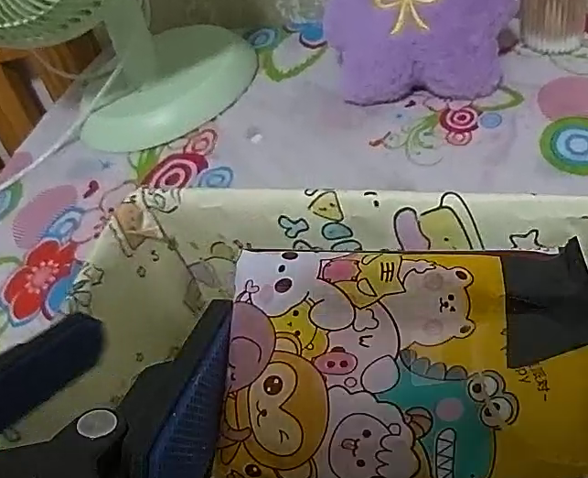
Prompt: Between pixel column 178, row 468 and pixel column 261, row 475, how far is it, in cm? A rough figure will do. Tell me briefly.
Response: The 3D distance between pixel column 261, row 475 and pixel column 178, row 468 comes to 2 cm.

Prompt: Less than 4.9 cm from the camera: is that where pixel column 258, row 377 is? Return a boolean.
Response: false

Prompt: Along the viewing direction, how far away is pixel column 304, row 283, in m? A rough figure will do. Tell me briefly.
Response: Relative to the camera, pixel column 304, row 283 sits at a depth of 0.11 m.

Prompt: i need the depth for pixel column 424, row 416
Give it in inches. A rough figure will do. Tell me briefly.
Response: Pixel column 424, row 416 appears at a camera distance of 4 in.

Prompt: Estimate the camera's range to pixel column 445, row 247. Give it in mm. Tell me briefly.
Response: The estimated depth of pixel column 445, row 247 from the camera is 198 mm.

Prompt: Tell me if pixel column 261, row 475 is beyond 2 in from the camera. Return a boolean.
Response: true

